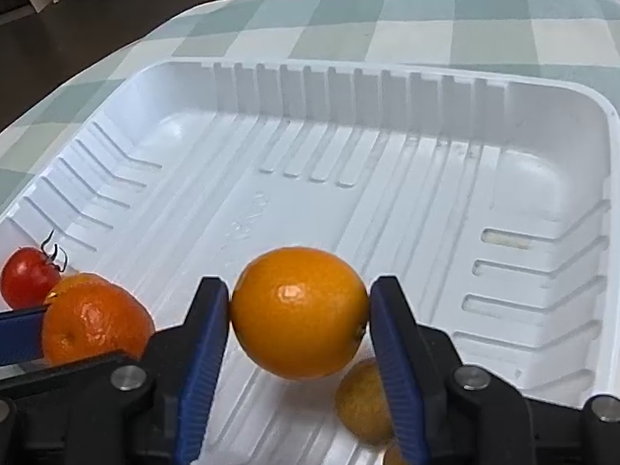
Sweeping upward from the bottom border of the picture, would the small orange at pixel (297, 309) be reached before the brown fruit at pixel (361, 405)? -> No
If y grows downward from the top of the photo, does the small orange at pixel (297, 309) have a smaller y than the brown fruit at pixel (361, 405)? -> Yes
